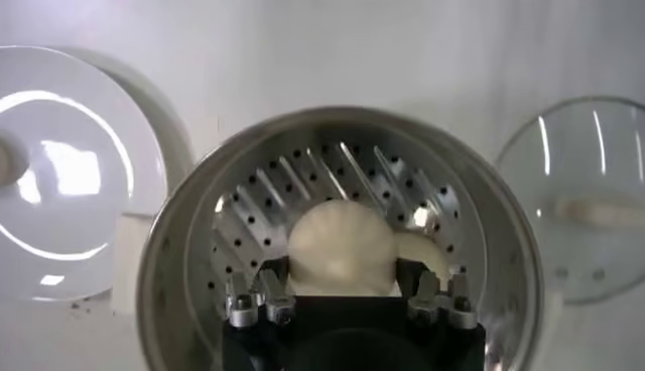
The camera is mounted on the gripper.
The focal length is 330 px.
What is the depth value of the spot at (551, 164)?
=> 44.6cm.
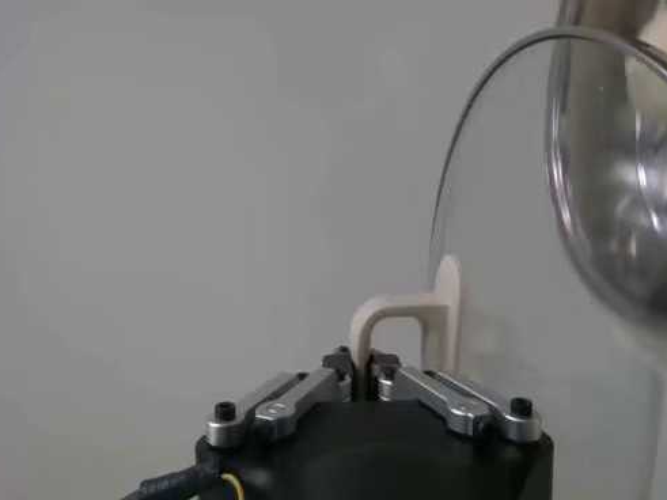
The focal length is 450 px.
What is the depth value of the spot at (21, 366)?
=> 59.5cm.
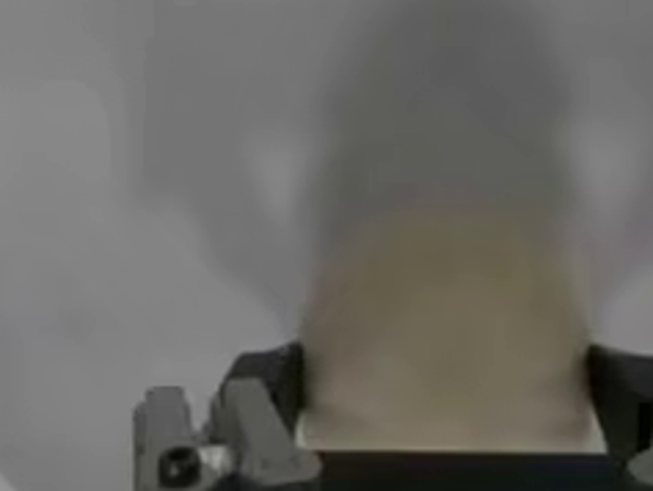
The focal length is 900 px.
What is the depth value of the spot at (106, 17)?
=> 24.5cm.
